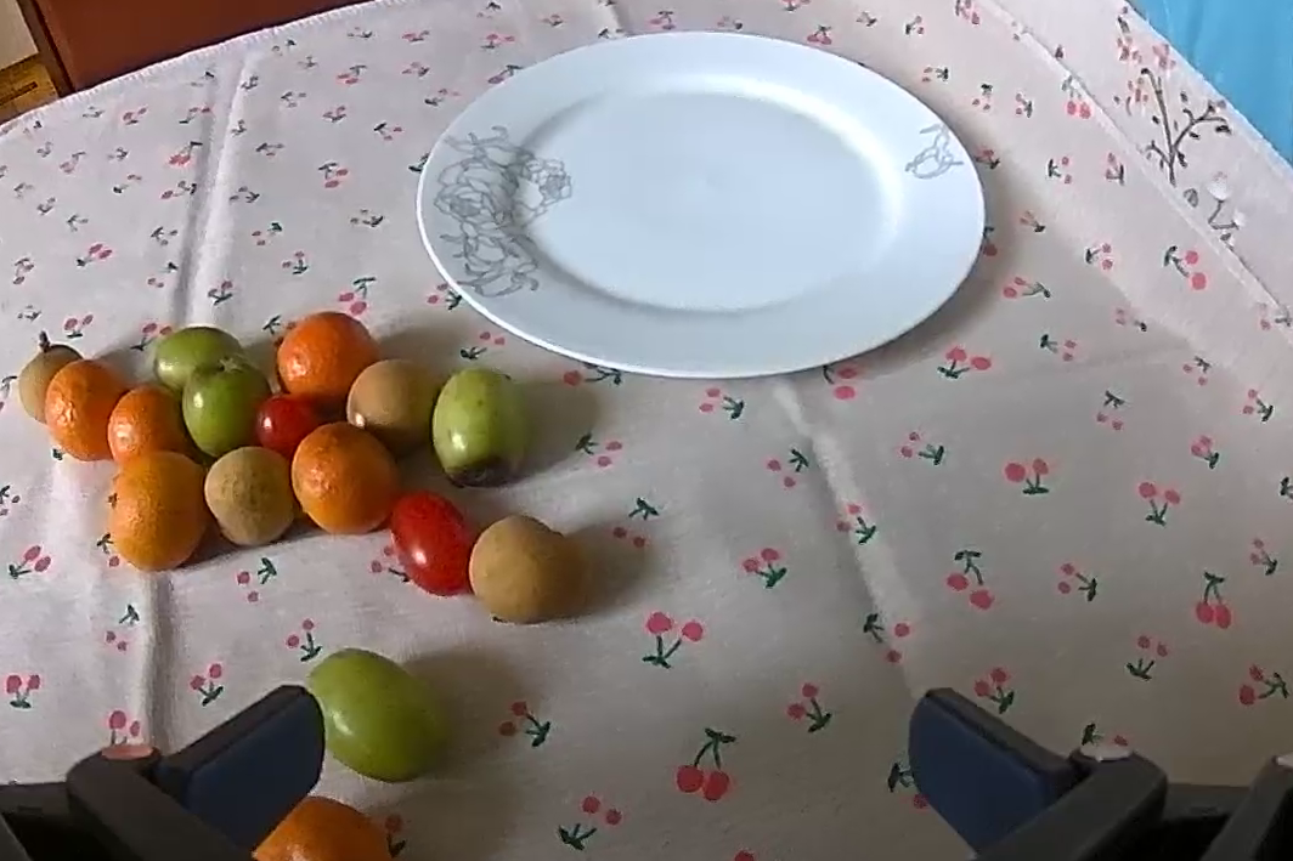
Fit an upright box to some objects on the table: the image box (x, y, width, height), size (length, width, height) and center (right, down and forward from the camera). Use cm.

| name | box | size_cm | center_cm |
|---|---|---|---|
| orange tangerine | [108, 451, 101, 120] | [3.0, 2.7, 2.6] | [-13.8, 2.4, 23.5] |
| orange tangerine | [290, 423, 110, 110] | [2.8, 2.2, 2.5] | [-8.1, 1.6, 24.0] |

